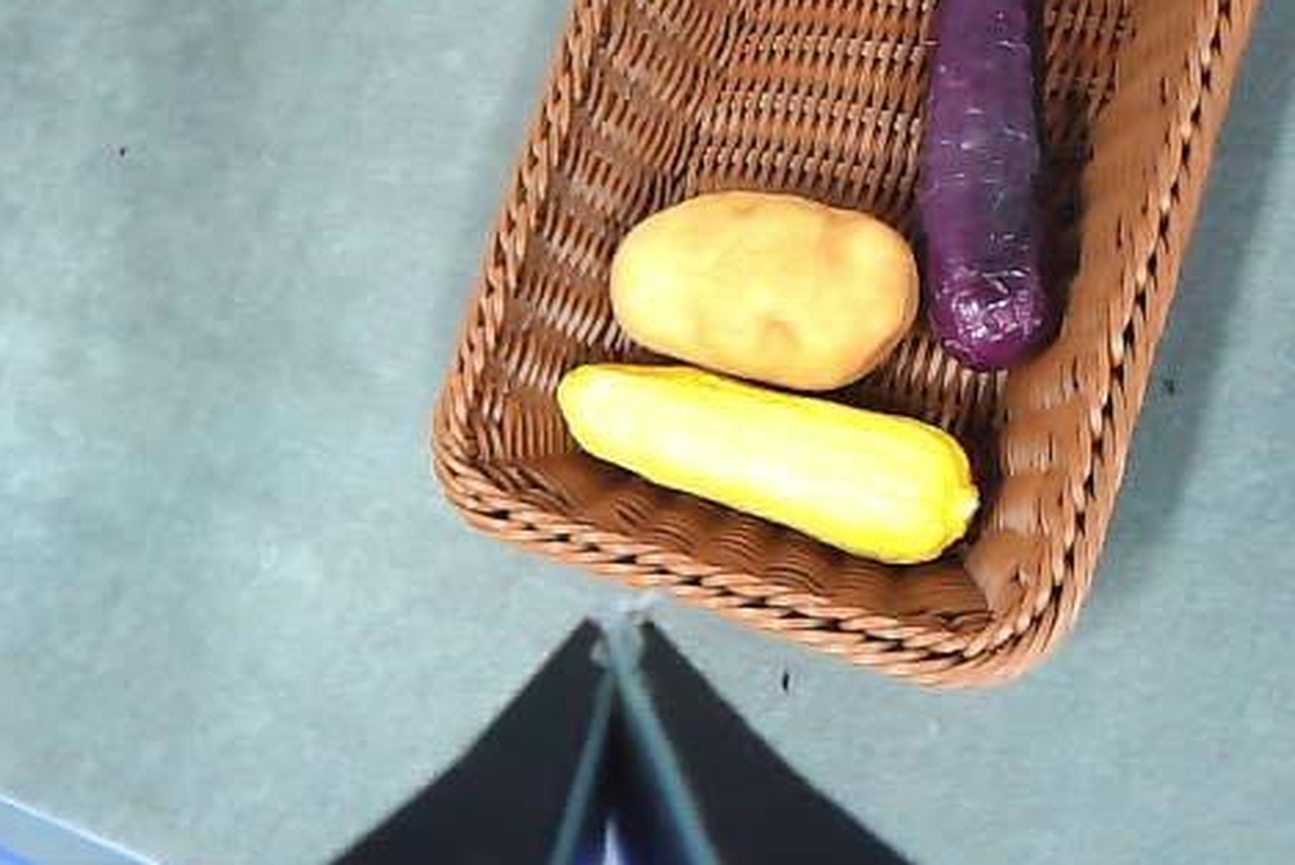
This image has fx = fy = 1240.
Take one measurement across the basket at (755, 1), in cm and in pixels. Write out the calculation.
Actual size ≈ 18.9 cm
Edges: (561, 47), (1184, 237)
Size in the image = √((1184 - 561)² + (237 - 47)²) = 651 px
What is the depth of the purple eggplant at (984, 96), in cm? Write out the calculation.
Actual size ≈ 3.0 cm
Edges: (929, 99), (1037, 95)
Size in the image = √((1037 - 929)² + (99 - 95)²) = 108 px
Depth = focal length × actual size / size in the image = 1240 × 3.0 / 108 = 34.4 cm
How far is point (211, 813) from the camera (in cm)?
44.0
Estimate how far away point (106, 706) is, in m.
0.460
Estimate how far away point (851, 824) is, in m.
0.089
